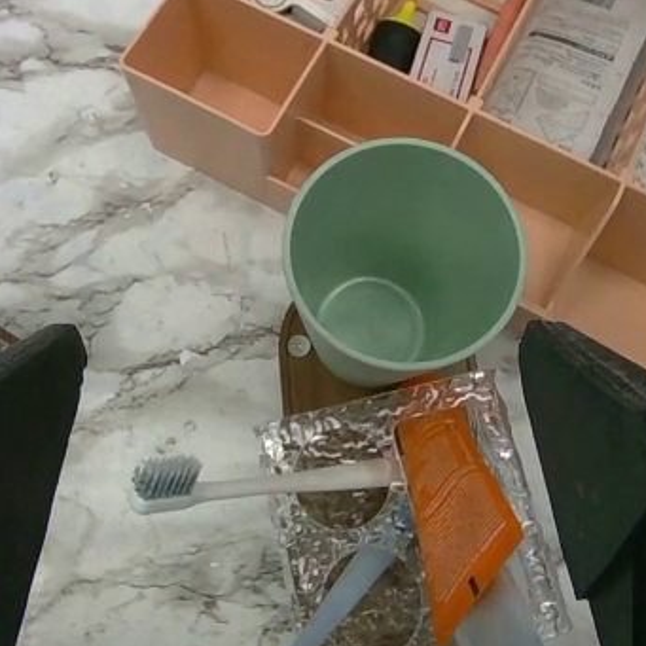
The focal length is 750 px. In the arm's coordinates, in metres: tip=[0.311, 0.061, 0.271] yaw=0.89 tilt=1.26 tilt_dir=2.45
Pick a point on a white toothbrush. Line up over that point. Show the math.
White toothbrush: pixel (273, 482)
Spot straight below the gripper: (298, 436)
Offset right in the picture ≈ -0.009 m
Offset up in the picture ≈ -0.018 m
Picture right, in the arm's axes = (cos(yaw), sin(yaw)) = (cos(0.89), sin(0.89)) = (0.629, 0.777)
Picture up, in the arm's axes = (-sin(yaw), cos(yaw)) = (-0.777, 0.629)
Move = offset right * picture right + offset up * picture up = -0.009 * (0.629, 0.777) + (-0.018) * (-0.777, 0.629) = (0.008, -0.018) m
Goal = tip + move = (0.311, 0.061) + (0.008, -0.018) = (0.319, 0.043) m
Length of the move = sqrt(0.008^2 + (-0.018)^2) = 0.01970 m
Lined up before moving (within 0.02 m)? 0.01970 < 0.02, so yes
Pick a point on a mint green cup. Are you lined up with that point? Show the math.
Mint green cup: pixel (402, 256)
Spot straight below the gripper: (298, 436)
Offset right in the picture ≈ 0.049 m
Offset up in the picture ≈ 0.090 m
Picture right, in the arm's axes = (cos(yaw), sin(yaw)) = (cos(0.89), sin(0.89)) = (0.629, 0.777)
Picture up, in the arm's axes = (-sin(yaw), cos(yaw)) = (-0.777, 0.629)
Move = offset right * picture right + offset up * picture up = 0.049 * (0.629, 0.777) + 0.090 * (-0.777, 0.629) = (-0.039, 0.095) m
Goal = tip + move = (0.311, 0.061) + (-0.039, 0.095) = (0.272, 0.156) m
Length of the move = sqrt((-0.039)^2 + 0.095^2) = 0.103 m
Lined up (within 0.02 m)? 0.103 >= 0.02, so no
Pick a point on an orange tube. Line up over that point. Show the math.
Orange tube: pixel (457, 514)
Spot straight below the gripper: (298, 436)
Offset right in the picture ≈ 0.053 m
Offset up in the picture ≈ -0.030 m
Picture right, in the arm's axes = (cos(yaw), sin(yaw)) = (cos(0.89), sin(0.89)) = (0.629, 0.777)
Picture up, in the arm's axes = (-sin(yaw), cos(yaw)) = (-0.777, 0.629)
Move = offset right * picture right + offset up * picture up = 0.053 * (0.629, 0.777) + (-0.030) * (-0.777, 0.629) = (0.057, 0.022) m
Goal = tip + move = (0.311, 0.061) + (0.057, 0.022) = (0.368, 0.083) m
Length of the move = sqrt(0.057^2 + 0.022^2) = 0.061 m
Lined up before moving (within 0.02 m)? 0.061 >= 0.02, so no
